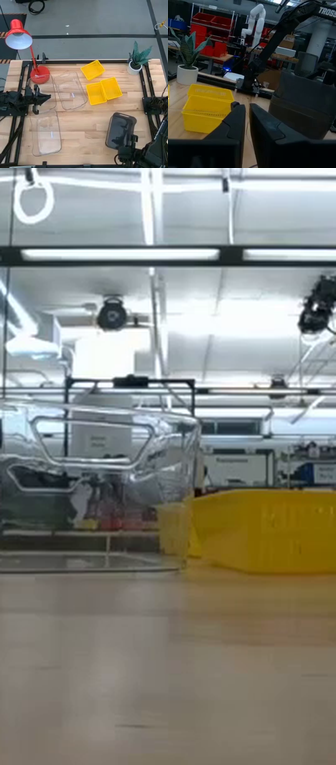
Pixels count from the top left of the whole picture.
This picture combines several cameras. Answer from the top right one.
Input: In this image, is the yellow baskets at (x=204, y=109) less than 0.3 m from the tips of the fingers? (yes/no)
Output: No.
